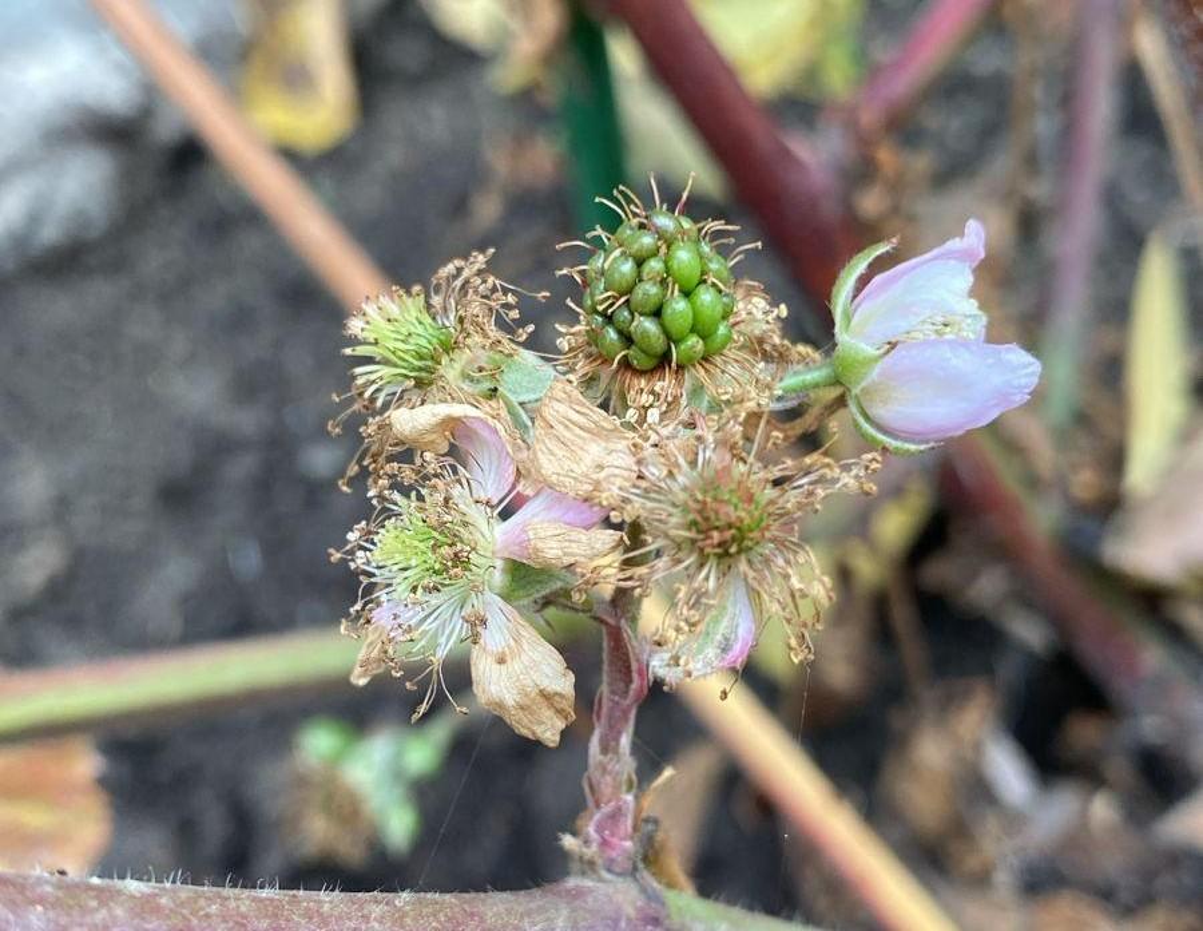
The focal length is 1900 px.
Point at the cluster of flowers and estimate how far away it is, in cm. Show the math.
Pixel: (632, 464)
Opposite edges: (338, 555), (1023, 352)
Size in the image = √((1023 - 338)² + (555 - 352)²) = 714 px
Actual size ≈ 5.5 cm
Distance = focal length · actual size / size in the image = 1900 · 5.5 / 714 = 14.6 cm
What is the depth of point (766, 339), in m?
0.15
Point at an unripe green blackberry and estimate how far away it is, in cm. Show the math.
Pixel: (658, 288)
Opposite edges: (658, 198), (662, 364)
Size in the image = √((662 - 658)² + (364 - 198)²) = 166 px
Actual size ≈ 1.3 cm
Distance = focal length · actual size / size in the image = 1900 · 1.3 / 166 = 14.9 cm
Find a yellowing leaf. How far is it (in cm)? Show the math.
Pixel: (1156, 368)
Opposite edges: (1148, 491), (1162, 234)
Size in the image = √((1162 - 1148)² + (491 - 234)²) = 257 px
Actual size ≈ 4.0 cm
Distance = focal length · actual size / size in the image = 1900 · 4.0 / 257 = 29.6 cm
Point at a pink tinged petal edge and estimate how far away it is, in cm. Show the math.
Pixel: (947, 387)
Opposite edges: (861, 403), (1039, 369)
Size in the image = √((1039 - 861)² + (403 - 369)²) = 181 px
Actual size ≈ 1.4 cm
Distance = focal length · actual size / size in the image = 1900 · 1.4 / 181 = 14.7 cm
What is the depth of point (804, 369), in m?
0.15
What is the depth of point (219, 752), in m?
0.34
